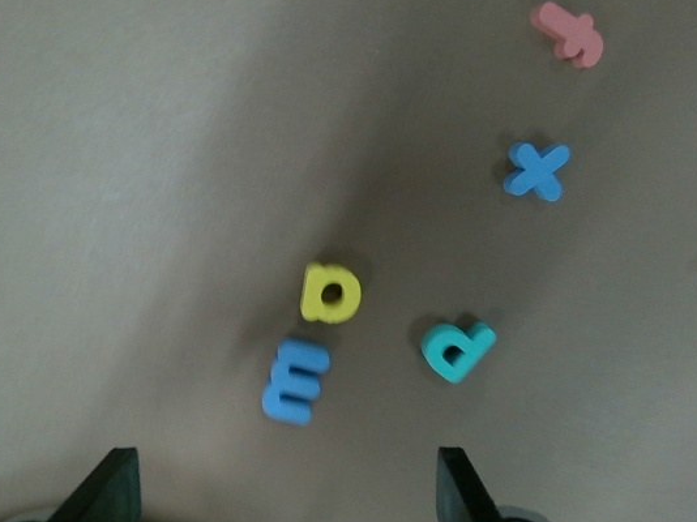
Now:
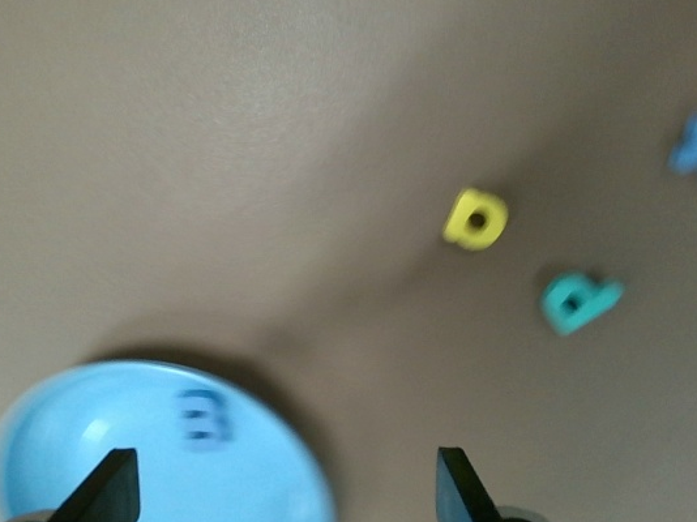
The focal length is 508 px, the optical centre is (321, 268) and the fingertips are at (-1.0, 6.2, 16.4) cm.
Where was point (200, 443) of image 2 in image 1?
out of view
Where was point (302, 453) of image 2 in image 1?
out of view
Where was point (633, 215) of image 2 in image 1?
[486, 253]
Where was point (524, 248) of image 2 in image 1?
[388, 308]
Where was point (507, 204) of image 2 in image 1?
[356, 272]
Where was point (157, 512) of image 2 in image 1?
out of view
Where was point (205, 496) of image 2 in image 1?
out of view
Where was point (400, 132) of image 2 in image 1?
[225, 220]
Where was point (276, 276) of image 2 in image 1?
[128, 402]
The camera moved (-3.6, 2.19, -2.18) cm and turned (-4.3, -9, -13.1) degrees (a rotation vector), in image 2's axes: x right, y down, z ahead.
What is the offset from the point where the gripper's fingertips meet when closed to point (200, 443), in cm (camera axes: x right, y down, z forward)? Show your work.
In image 1: out of view, so can't triangulate
Depth ≈ 29.1 cm
Right of the camera = (x − centre x) × depth ÷ focal length = (200 − 321) × 29.1 ÷ 508 = -6.9 cm
Down from the camera = (y − centre y) × depth ÷ focal length = (443 − 268) × 29.1 ÷ 508 = 10.0 cm
From the fingertips = (right, down, depth) − fingertips = (-6.9, 10.0, 29.1) − (-1.0, 6.2, 16.4) = (-5.9, 3.8, 12.7) cm
Would closing now pinch that exact spot? no
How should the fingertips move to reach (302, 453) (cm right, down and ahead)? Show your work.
In image 1: out of view, so can't triangulate
Depth ≈ 26.8 cm
Right of the camera = (x − centre x) × depth ÷ focal length = (302 − 321) × 26.8 ÷ 508 = -1.0 cm
Down from the camera = (y − centre y) × depth ÷ focal length = (453 − 268) × 26.8 ÷ 508 = 9.8 cm
From the fingertips = (right, down, depth) − fingertips = (-1.0, 9.8, 26.8) − (-1.0, 6.2, 16.4) = (0.0, 3.6, 10.4) cm
Would closing now pinch that exact spot? no
